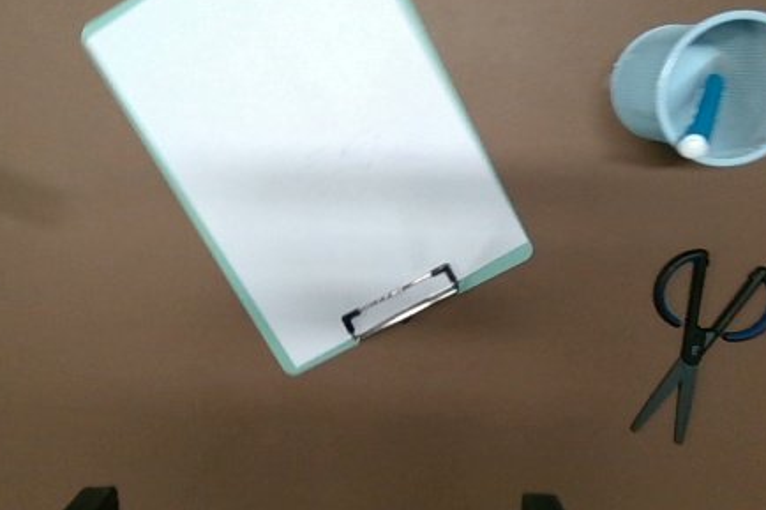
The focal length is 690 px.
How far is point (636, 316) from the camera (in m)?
0.536
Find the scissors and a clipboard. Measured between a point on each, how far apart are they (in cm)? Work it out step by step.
Scissors: pixel (698, 337), depth ≈ 53.4 cm
Clipboard: pixel (274, 71), depth ≈ 49.9 cm
Difference in the image plane ≈ 38.3 cm
Depth difference = 53.4 - 49.9 = 3.5 cm
Straight-line distance = √(difference in the image plane² + depth difference²) = √(38.3² + 3.5²) = 38.5 cm
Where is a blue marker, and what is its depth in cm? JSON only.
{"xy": [694, 143], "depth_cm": 38.7}
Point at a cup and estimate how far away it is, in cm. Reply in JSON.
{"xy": [758, 59], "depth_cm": 42.7}
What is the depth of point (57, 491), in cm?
60.0
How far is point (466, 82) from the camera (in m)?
0.497
